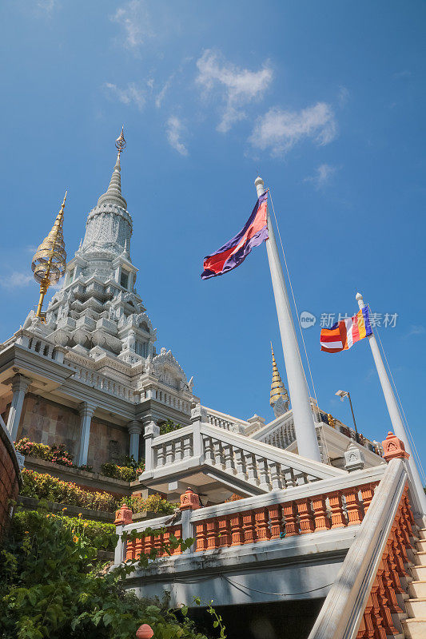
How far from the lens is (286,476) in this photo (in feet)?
34.5

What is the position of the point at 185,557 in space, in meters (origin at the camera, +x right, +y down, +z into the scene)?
(-0.49, 4.30, 7.96)

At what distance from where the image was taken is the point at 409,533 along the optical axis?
271 inches

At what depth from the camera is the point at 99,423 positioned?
21.6m

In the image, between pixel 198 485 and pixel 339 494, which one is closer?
pixel 339 494

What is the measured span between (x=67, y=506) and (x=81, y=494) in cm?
150

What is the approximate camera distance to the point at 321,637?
3.48 meters

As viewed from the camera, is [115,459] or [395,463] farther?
[115,459]

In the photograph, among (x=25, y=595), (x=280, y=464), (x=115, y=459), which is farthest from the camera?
(x=115, y=459)

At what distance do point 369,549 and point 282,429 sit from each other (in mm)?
14232

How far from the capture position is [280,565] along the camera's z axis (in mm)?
6902

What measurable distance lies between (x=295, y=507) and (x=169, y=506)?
713 cm

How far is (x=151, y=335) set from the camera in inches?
1576

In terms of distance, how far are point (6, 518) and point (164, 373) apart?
24.7 metres

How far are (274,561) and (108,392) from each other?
615 inches

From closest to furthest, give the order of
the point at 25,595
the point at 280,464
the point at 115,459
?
the point at 25,595 < the point at 280,464 < the point at 115,459

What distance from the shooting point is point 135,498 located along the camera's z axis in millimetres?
13766

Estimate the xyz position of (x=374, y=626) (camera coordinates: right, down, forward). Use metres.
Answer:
(1.63, 3.11, 4.47)

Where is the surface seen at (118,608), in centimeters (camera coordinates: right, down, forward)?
(-131, 401, 614)

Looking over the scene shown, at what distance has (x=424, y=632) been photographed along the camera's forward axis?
16.0 ft

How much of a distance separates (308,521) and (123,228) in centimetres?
4986

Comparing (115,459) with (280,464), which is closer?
(280,464)

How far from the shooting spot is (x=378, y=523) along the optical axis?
5.35 meters
